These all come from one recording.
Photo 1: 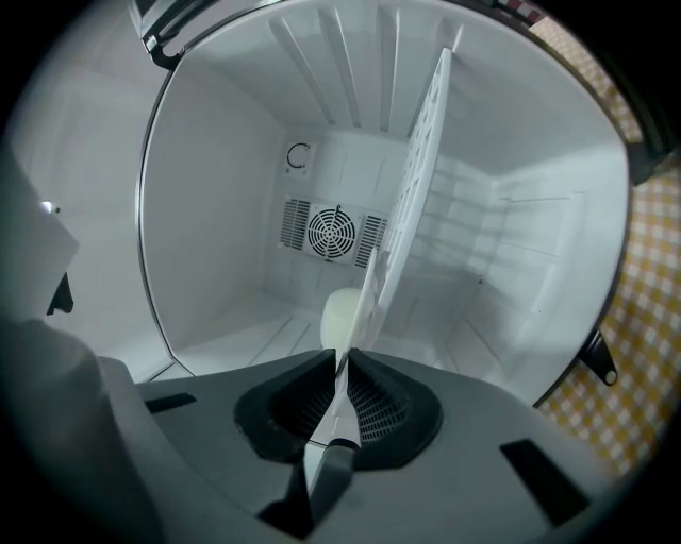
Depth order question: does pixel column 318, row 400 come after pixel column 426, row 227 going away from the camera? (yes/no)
No
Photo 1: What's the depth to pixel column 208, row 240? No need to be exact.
The estimated depth of pixel column 208, row 240 from the camera is 0.18 metres.
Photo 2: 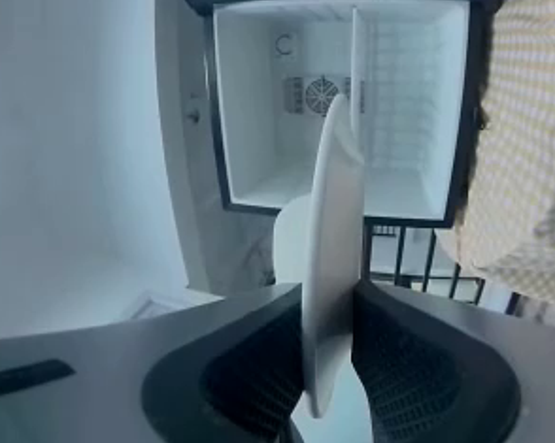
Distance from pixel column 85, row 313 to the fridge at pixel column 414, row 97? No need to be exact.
In the real scene, the fridge at pixel column 414, row 97 and pixel column 85, row 313 are separated by 2.22 metres, point to point.
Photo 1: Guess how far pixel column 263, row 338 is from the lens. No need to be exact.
From where the picture was taken, pixel column 263, row 338 is about 0.24 metres away.
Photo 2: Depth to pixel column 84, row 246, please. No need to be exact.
In camera coordinates, pixel column 84, row 246 has a depth of 2.31 metres.
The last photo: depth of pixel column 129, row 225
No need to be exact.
Pixel column 129, row 225 has a depth from the camera of 2.09 metres.
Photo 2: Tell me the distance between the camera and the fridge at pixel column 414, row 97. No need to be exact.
The camera is separated from the fridge at pixel column 414, row 97 by 0.54 metres.
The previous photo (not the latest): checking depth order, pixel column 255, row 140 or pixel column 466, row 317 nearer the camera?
Out of pixel column 255, row 140 and pixel column 466, row 317, closest to the camera is pixel column 255, row 140.
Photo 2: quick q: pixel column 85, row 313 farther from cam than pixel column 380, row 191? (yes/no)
Yes
